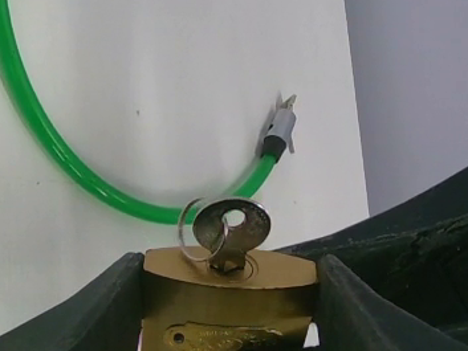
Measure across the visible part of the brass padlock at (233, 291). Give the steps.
Real span: about 4.7 cm
Opposite edges: (144, 289), (315, 294)
Span in pixels = sqrt((315 - 144)^2 + (294 - 289)^2) = 171 px
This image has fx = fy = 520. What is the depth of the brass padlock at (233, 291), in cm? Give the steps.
Distance = focal length * real span / span in pixels = 520 * 4.7 / 171 = 14.3 cm
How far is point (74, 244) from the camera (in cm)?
31.1
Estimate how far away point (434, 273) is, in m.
0.193
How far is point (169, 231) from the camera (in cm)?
37.3
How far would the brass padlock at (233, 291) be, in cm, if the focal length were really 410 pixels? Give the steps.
Distance = focal length * real span / span in pixels = 410 * 4.7 / 171 = 11.3 cm
